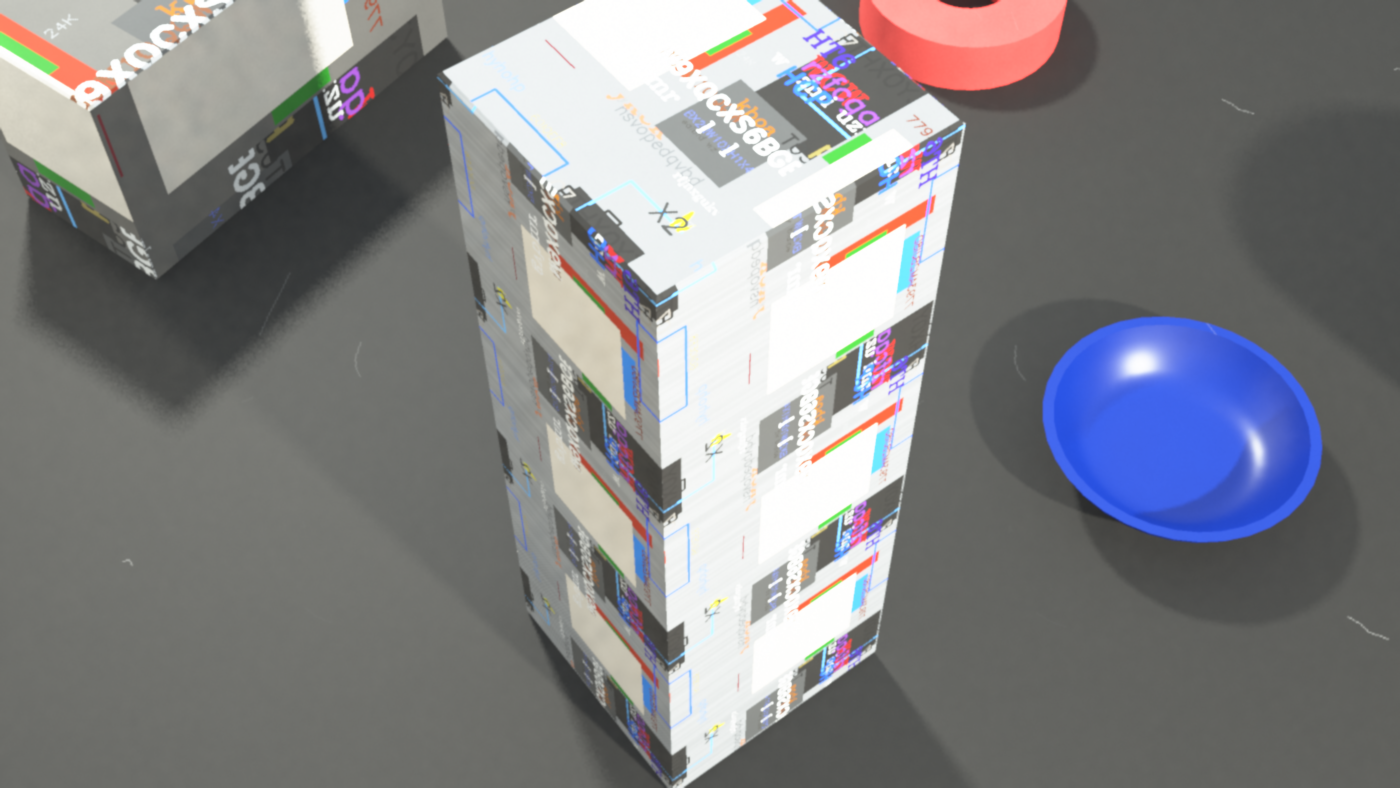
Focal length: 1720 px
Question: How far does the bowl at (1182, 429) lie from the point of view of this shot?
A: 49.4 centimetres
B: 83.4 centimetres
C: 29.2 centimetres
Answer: A

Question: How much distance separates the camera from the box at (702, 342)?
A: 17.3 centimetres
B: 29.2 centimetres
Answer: B

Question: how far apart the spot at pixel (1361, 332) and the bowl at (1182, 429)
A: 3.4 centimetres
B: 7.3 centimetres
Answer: B

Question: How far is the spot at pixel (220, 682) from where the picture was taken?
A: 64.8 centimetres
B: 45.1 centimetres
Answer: B

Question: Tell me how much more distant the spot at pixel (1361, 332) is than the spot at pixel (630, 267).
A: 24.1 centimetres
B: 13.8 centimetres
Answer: A

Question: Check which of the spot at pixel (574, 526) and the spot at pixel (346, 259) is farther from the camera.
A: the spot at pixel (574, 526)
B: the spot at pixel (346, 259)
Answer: B

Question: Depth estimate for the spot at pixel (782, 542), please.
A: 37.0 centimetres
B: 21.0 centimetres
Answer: A

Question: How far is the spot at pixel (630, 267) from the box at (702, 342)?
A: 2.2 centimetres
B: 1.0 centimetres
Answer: A

